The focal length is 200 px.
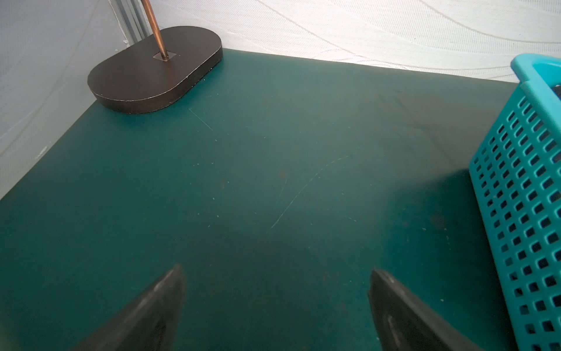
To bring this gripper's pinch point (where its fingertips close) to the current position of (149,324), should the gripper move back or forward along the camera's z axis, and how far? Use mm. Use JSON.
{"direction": "back", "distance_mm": 22}

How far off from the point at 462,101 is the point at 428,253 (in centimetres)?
28.3

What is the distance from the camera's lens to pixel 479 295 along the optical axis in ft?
0.509

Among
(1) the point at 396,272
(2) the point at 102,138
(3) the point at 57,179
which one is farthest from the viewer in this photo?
(2) the point at 102,138

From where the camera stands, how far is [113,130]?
0.762ft

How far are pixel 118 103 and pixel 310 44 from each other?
1.036 ft

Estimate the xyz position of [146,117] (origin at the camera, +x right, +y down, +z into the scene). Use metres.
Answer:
(-0.169, -0.066, 0.250)

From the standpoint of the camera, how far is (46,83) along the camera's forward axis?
0.247 meters

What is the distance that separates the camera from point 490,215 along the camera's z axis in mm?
181

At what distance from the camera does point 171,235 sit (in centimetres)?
16.6

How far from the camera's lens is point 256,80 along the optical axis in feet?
1.035

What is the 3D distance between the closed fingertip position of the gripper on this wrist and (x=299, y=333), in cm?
6.6

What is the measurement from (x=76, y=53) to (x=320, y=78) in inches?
14.46

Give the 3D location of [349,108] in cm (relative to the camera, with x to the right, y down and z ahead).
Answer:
(10.3, -8.7, 28.8)

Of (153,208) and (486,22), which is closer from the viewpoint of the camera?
(153,208)

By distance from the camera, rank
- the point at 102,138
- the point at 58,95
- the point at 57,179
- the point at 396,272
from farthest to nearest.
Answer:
1. the point at 58,95
2. the point at 102,138
3. the point at 57,179
4. the point at 396,272

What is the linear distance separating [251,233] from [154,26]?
29.5 cm

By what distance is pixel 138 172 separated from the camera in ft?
0.656

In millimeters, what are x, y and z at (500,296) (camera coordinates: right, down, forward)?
(177, 92, 156)

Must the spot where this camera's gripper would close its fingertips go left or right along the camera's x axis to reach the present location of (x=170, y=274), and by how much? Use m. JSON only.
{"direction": "left", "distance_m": 0.047}

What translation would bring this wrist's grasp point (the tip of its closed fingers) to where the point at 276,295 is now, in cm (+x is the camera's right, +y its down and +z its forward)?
(-0.2, 3.5, 5.0)

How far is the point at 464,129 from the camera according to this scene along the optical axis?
278mm

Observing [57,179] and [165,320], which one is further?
[57,179]

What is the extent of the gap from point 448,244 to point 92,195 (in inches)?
13.04

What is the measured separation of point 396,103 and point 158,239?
0.351 metres

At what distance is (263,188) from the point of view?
19.9cm

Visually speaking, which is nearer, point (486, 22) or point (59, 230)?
point (59, 230)
